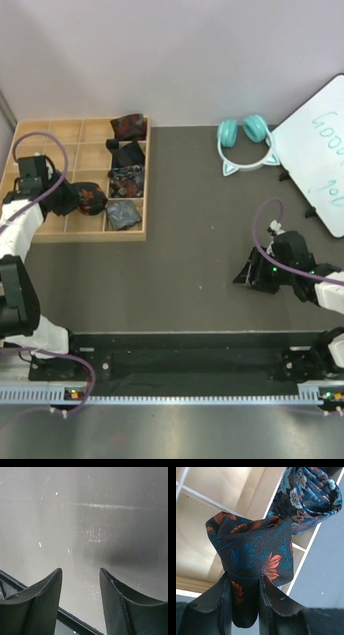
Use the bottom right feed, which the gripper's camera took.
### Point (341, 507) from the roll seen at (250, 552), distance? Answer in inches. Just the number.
8.2

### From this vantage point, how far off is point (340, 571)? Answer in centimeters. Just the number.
47.3

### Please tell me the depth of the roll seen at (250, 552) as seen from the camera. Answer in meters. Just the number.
0.110

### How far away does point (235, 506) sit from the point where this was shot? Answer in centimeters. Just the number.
24.4

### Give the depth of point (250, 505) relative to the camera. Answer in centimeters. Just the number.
25.5

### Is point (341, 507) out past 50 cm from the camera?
No.

